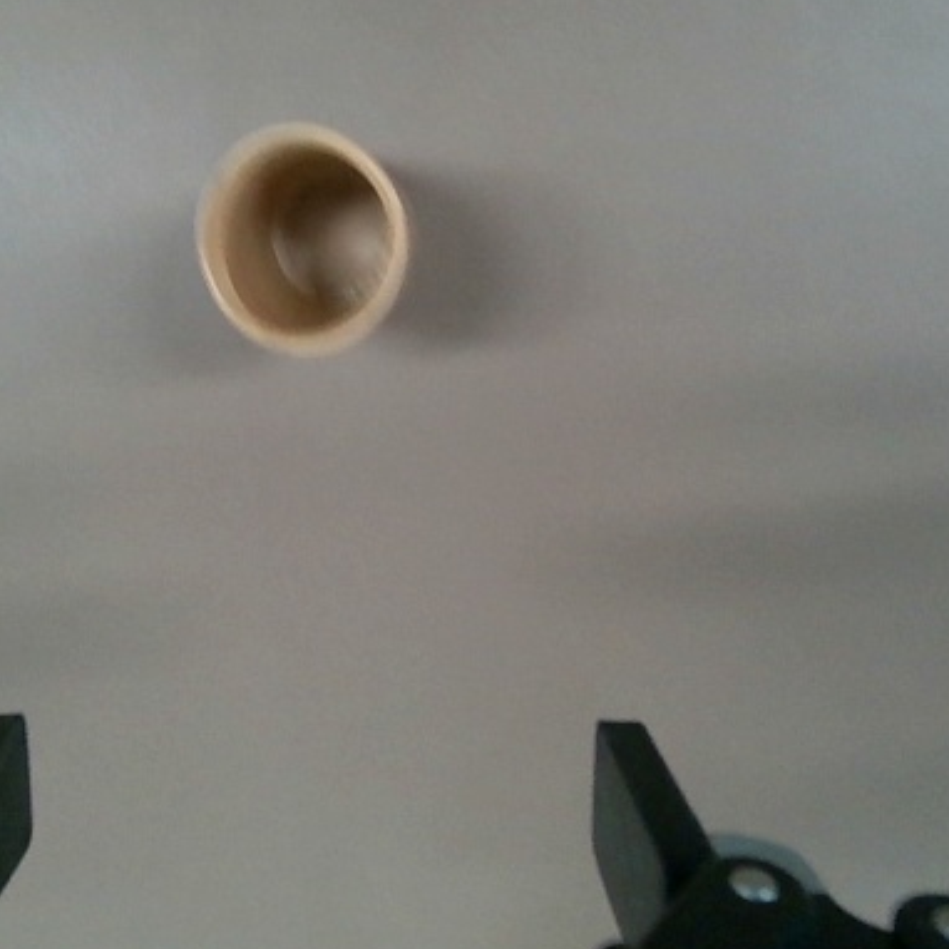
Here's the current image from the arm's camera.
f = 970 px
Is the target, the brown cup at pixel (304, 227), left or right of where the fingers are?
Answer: left
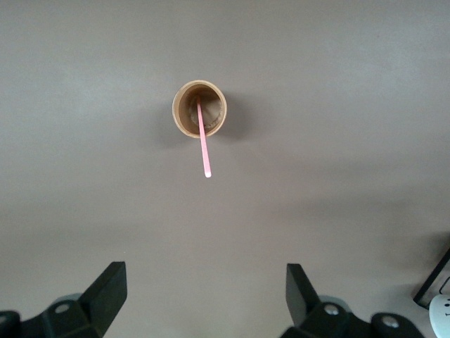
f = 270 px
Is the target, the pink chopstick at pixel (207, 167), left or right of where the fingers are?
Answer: left
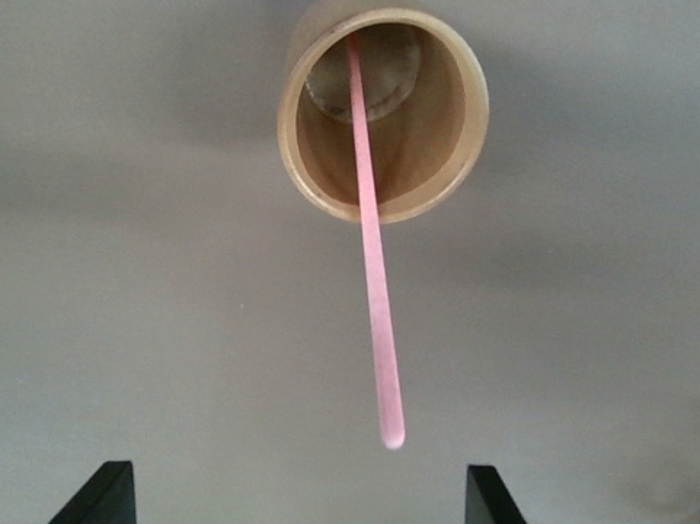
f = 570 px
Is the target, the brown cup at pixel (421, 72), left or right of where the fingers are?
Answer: right
